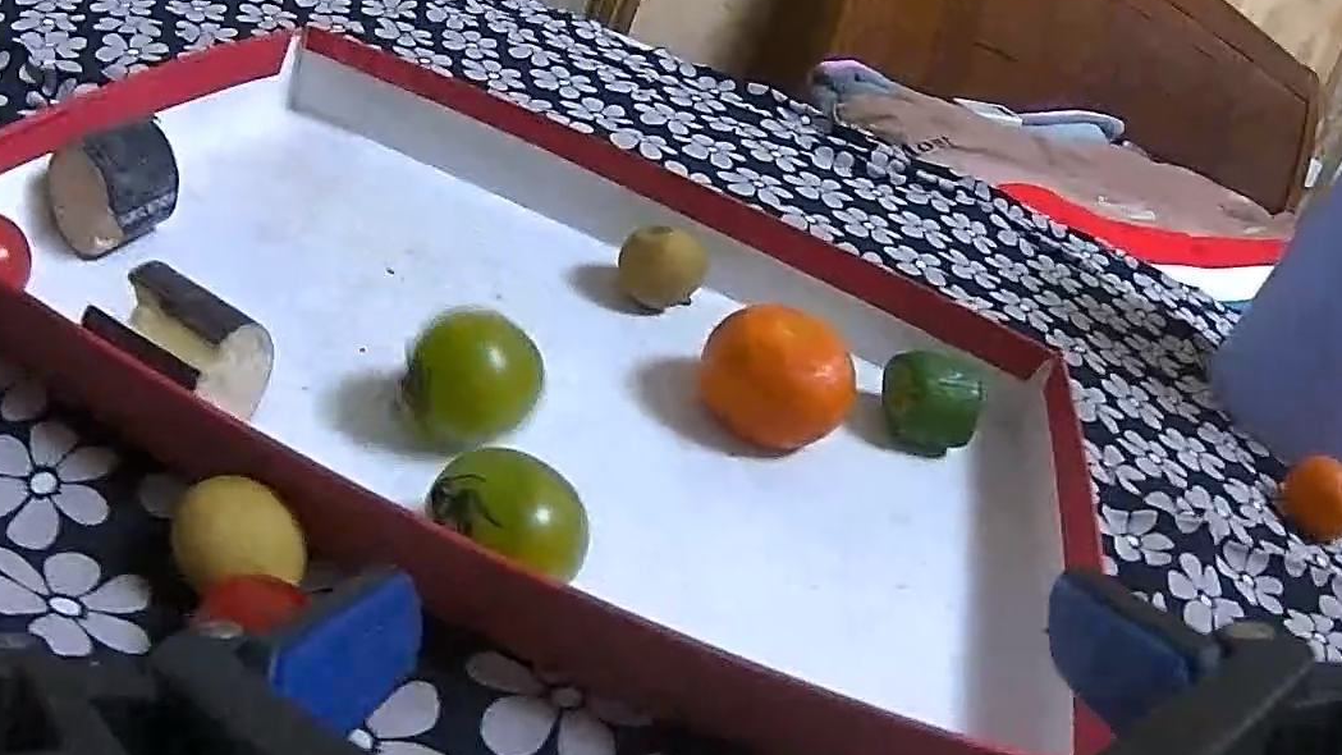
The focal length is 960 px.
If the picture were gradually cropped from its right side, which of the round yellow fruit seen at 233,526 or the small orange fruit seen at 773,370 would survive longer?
The round yellow fruit.
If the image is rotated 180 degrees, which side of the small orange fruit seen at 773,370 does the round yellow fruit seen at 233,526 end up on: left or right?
Right.
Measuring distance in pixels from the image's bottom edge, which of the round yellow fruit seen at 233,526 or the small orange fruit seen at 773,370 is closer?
The round yellow fruit.
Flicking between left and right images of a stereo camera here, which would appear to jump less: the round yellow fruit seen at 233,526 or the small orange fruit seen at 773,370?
The small orange fruit.
